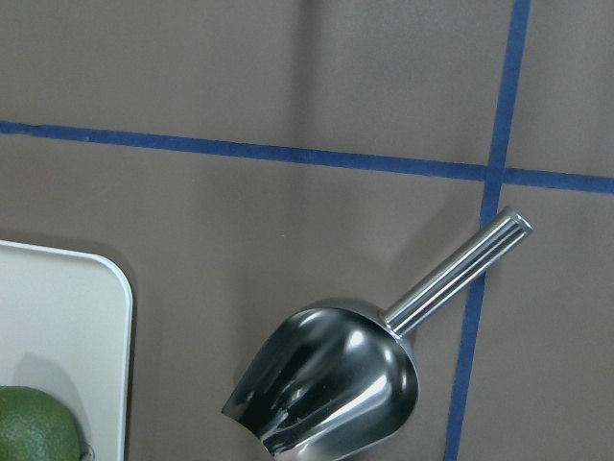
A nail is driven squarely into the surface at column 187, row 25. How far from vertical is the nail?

~0°

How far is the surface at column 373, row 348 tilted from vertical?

~82°

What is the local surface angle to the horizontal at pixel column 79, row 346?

~3°

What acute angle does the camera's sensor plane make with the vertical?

~78°

